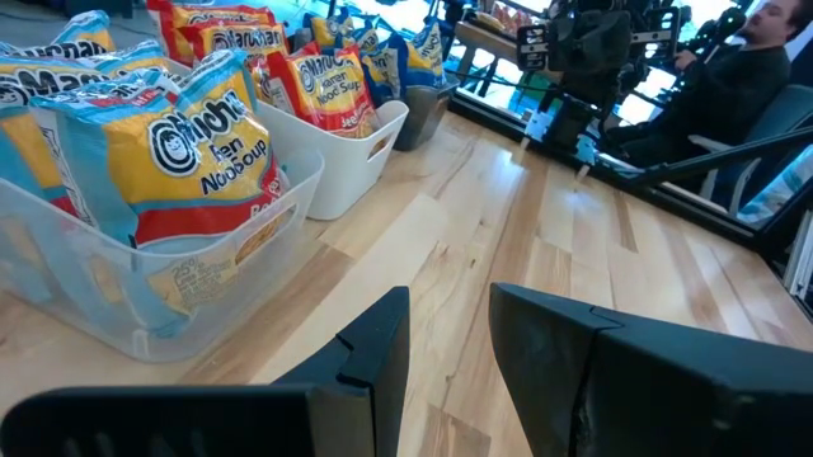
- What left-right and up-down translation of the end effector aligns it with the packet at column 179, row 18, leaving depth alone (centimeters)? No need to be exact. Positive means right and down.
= [-19, -10]
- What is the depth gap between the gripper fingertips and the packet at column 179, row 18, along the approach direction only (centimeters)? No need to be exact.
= 25
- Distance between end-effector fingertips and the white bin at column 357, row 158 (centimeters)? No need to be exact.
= 23
